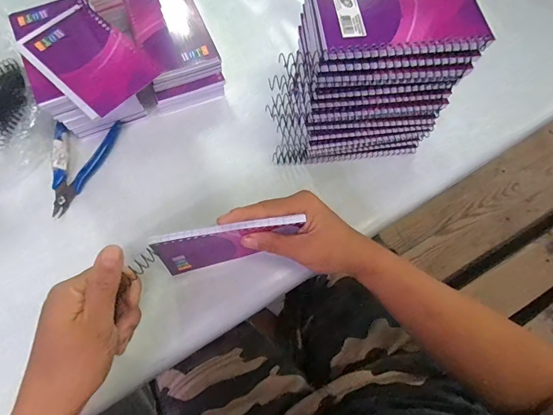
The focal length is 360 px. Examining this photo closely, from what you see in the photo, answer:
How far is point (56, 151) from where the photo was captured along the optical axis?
375 mm

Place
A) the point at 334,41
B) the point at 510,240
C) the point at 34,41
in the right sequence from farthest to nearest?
the point at 510,240
the point at 34,41
the point at 334,41

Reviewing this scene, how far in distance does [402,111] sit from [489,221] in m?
0.895

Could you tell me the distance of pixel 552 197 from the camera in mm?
1100

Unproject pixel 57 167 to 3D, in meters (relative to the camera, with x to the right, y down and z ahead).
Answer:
(-0.236, -0.044, 0.371)

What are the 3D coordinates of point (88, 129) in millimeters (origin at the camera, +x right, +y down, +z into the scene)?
(-212, -88, 388)

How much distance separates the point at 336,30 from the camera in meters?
0.270

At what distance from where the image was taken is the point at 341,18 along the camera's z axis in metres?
0.274

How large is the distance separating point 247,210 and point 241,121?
154 mm

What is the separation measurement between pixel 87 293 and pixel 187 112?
24.0cm

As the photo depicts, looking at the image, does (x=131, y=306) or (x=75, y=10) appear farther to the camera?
(x=75, y=10)

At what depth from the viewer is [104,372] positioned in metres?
0.242

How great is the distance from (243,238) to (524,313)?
1.008 meters

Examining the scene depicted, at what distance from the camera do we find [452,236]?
1.063m

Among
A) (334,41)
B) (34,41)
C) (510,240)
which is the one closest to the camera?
(334,41)

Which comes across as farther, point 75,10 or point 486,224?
point 486,224

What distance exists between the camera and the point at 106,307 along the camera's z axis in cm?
24.7

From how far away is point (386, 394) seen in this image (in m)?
0.424

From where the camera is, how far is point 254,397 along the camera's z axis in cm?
44.0

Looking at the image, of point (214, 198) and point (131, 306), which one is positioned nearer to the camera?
point (131, 306)

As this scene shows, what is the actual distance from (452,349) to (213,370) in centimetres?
29.0

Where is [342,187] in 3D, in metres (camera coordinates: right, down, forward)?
(0.073, -0.023, 0.398)

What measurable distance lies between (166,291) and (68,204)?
14.1cm
